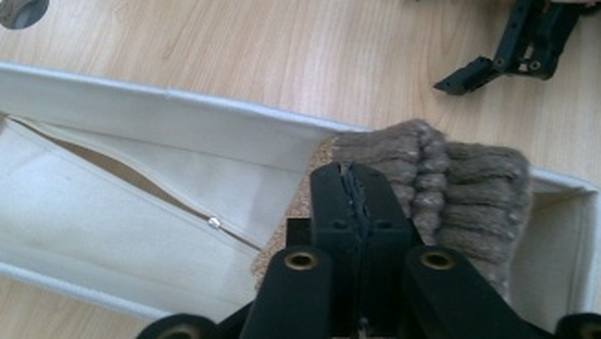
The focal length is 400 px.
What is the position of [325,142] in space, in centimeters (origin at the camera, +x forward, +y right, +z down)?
(20.5, 1.3, -1.4)

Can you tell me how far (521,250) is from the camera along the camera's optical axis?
22.1 centimetres

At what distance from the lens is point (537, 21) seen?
242mm

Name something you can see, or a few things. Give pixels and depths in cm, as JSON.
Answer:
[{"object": "cloth", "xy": [453, 182], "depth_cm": 16.6}]

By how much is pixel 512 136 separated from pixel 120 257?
0.943ft

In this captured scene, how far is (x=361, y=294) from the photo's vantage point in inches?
3.16

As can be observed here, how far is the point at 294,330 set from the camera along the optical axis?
2.20 inches

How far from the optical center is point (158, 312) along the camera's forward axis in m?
0.175

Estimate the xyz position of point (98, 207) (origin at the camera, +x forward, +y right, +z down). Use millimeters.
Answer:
(282, -144, 27)

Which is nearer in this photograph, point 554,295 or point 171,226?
point 554,295

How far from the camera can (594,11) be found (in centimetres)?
30.5

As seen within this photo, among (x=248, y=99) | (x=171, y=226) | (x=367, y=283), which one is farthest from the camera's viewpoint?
(x=248, y=99)

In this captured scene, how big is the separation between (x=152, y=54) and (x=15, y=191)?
0.149 metres

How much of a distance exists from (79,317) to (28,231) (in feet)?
0.238

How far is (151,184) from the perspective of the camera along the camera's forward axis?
281mm

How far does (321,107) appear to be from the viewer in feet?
0.999

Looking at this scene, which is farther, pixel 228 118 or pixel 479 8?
pixel 479 8

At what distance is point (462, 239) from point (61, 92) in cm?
23.0
